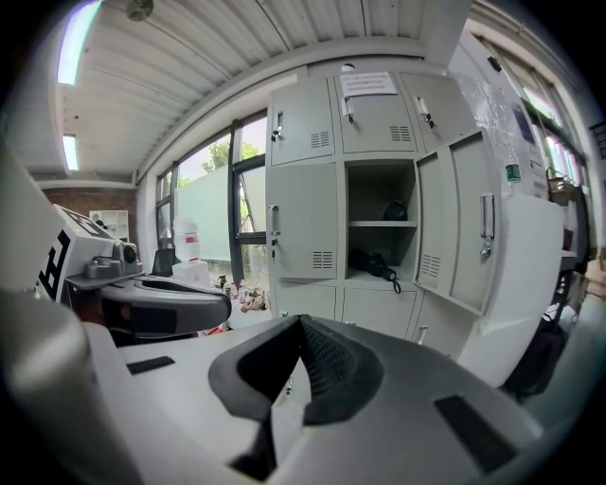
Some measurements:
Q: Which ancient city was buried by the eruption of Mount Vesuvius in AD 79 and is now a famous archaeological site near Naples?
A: Pompeii
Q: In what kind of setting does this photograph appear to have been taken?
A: It appears to have been taken indoors, in a workroom or similar utility space.
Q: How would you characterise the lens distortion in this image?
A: The image has strong fisheye distortion, with curved lines and dark, rounded corners.
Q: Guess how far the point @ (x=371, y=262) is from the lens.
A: 20.5 inches
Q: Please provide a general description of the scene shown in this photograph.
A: A wide-angle view shows a bank of light grey metal lockers, with one open compartment holding dark objects on its shelves. Large dark-framed windows stand behind and to the left, near a water dispenser and some equipment. The grey and black jaws of a gripper occupy the foreground.
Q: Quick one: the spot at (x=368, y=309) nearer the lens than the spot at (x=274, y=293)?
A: Yep
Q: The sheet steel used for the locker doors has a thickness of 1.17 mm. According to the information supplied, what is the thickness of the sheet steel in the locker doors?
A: 1.17 mm
